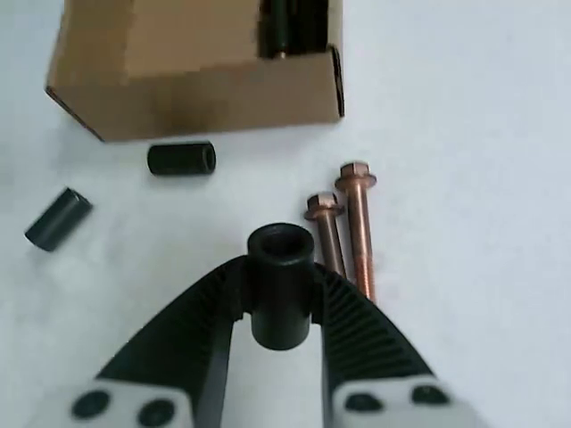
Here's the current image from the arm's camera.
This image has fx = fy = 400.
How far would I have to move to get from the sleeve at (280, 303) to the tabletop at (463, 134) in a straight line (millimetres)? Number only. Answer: 147
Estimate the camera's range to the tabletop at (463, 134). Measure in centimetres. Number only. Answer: 21.2
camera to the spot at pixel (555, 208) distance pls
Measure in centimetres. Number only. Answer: 18.9
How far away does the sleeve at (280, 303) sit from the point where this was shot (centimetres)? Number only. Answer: 12.2
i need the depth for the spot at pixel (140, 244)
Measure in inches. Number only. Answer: 8.8
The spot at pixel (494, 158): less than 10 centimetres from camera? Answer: no
